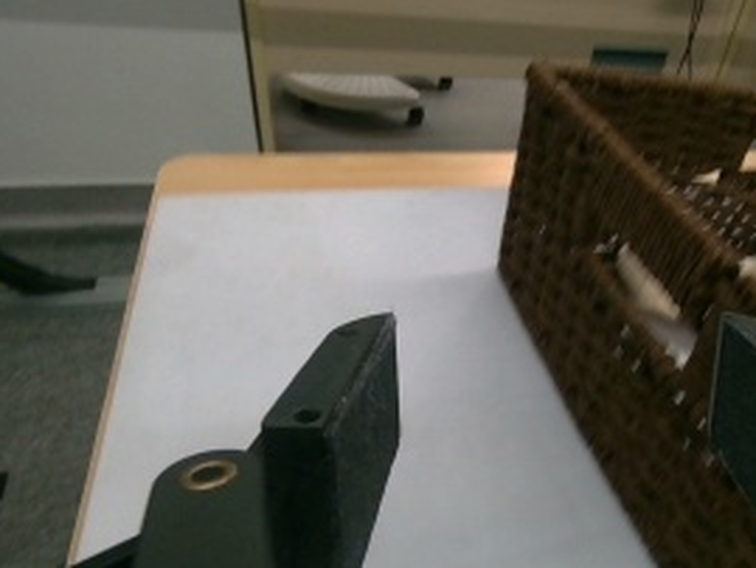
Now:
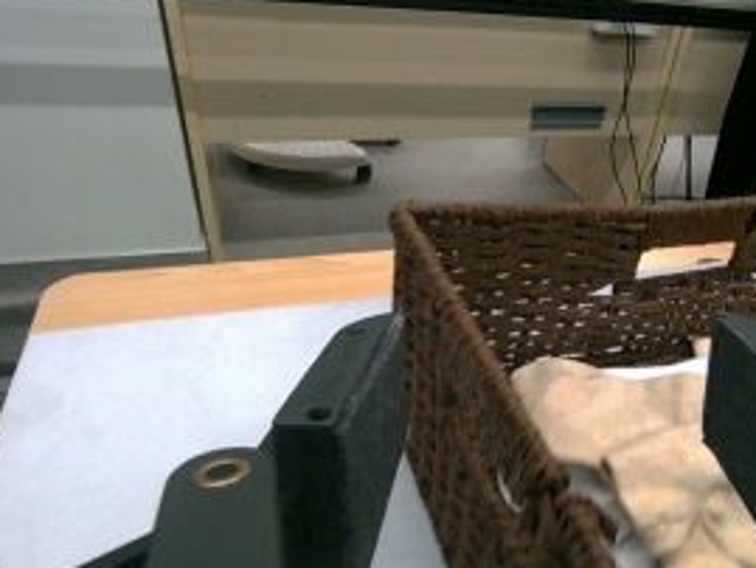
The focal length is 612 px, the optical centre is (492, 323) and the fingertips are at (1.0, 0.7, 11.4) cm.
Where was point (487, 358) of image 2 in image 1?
[648, 177]
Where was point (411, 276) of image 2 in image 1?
[549, 128]
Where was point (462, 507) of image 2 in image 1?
[597, 341]
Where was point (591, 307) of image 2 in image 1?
[697, 193]
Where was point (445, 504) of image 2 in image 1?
[572, 346]
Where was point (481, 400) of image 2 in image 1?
[642, 215]
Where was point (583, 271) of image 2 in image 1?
[694, 153]
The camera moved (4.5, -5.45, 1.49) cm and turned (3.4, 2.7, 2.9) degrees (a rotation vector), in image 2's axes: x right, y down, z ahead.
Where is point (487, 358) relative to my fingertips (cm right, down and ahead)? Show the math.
Match in image 1: (648, 177)
Lens distortion: small
With the camera's turn undone = (648, 177) rotated by (-3.4, -2.7, -2.9) degrees = (609, 209)
Parallax in y = 209 − 358 = -149 px
Pixels from centre = 209 − 323 = -114 px
Depth = (focal length × move down − pixels from centre × move ahead) / parallax = (612 × (-5.45) − (-114) × 1.49) / (-149) = (-3335.4 − (-169.86)) / (-149) = -3165.54 / (-149) = 21.2 cm
Right of the camera = (x − centre x) × depth / focal length = (487 − 492) × 21.2 / 612 = -0.2 cm
Down from the camera = (y − centre y) × depth / focal length = (358 − 323) × 21.2 / 612 = 1.2 cm
Offset = (right, down, depth) − fingertips = (-0.2, 1.2, 21.2) − (1.0, 0.7, 11.4) = (-1.2, 0.5, 9.8) cm
Between the fingers? no
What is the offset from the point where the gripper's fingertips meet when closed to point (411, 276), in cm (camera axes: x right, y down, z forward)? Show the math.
Match in image 1: (549, 128)
Lens distortion: small
With the camera's turn undone = (549, 128) rotated by (-3.4, -2.7, -2.9) degrees = (510, 166)
Parallax in y = 166 − 276 = -110 px
Pixels from centre = 166 − 323 = -157 px
Depth = (focal length × move down − pixels from centre × move ahead) / parallax = (612 × (-5.45) − (-157) × 1.49) / (-110) = (-3335.4 − (-233.93)) / (-110) = -3101.47 / (-110) = 28.2 cm
Right of the camera = (x − centre x) × depth / focal length = (411 − 492) × 28.2 / 612 = -3.7 cm
Down from the camera = (y − centre y) × depth / focal length = (276 − 323) × 28.2 / 612 = -2.2 cm
Offset = (right, down, depth) − fingertips = (-3.7, -2.2, 28.2) − (1.0, 0.7, 11.4) = (-4.7, -2.9, 16.8) cm
Between the fingers? no
